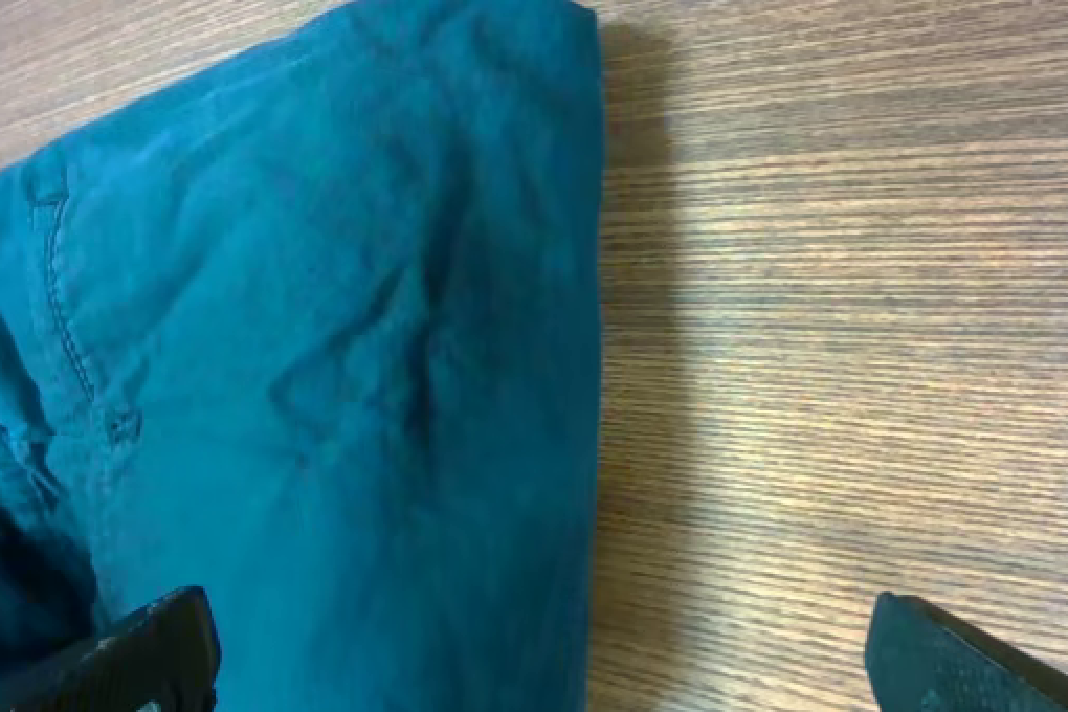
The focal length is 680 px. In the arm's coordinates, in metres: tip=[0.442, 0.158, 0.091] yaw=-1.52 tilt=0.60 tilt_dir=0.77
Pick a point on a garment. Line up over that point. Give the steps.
Garment: at (375, 156)
Where the gripper would land: (709, 505)
Error right in the image: about -0.089 m
Error up in the image: about 0.099 m
Image right, in the arm's axes = (cos(yaw), sin(yaw)) = (cos(-1.52), sin(-1.52)) = (0.051, -0.999)
Image up, in the arm's axes = (-sin(yaw), cos(yaw)) = (0.999, 0.051)
Move = error right * image right + error up * image up = -0.089 * (0.051, -0.999) + 0.099 * (0.999, 0.051) = (0.094, 0.094) m
Goal = tip + move = (0.442, 0.158) + (0.094, 0.094) = (0.536, 0.252) m
Length of the move = sqrt(0.094^2 + 0.094^2) = 0.133 m
Lined up to begin with (within 0.02 m)? 0.133 >= 0.02, so no
